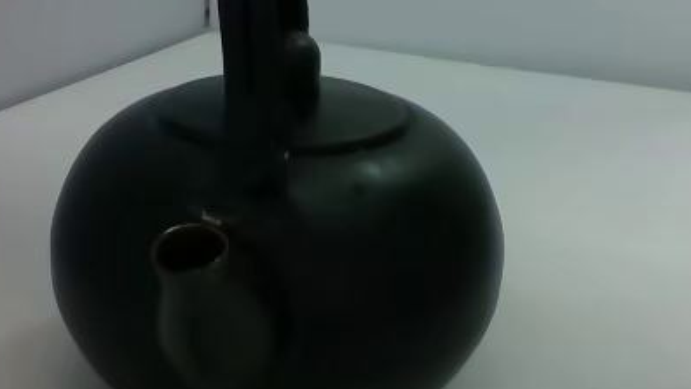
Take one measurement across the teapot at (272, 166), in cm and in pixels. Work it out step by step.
Real size ≈ 11.6 cm
Endpoints: (141, 101), (499, 279)
Size in pixels = sqrt((499 - 141)^2 + (279 - 101)^2) = 400 px
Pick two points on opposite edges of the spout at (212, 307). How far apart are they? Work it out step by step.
Real size ≈ 2.4 cm
Endpoints: (157, 333), (252, 289)
Size in pixels = sqrt((252 - 157)^2 + (333 - 289)^2) = 105 px
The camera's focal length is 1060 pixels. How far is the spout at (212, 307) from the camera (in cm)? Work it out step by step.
Depth = focal length * real size / size in pixels = 1060 * 2.4 / 105 = 24.2 cm
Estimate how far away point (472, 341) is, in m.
0.305
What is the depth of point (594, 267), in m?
0.424
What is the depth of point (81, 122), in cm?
57.5
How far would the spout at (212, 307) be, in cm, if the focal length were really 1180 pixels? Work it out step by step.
Depth = focal length * real size / size in pixels = 1180 * 2.4 / 105 = 27.0 cm
